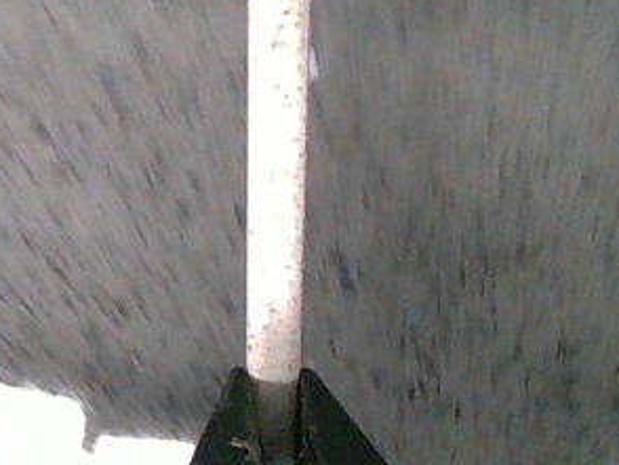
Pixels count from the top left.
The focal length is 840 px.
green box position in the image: not visible
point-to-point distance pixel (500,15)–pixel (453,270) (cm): 5
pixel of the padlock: no padlock visible
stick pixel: (278,49)
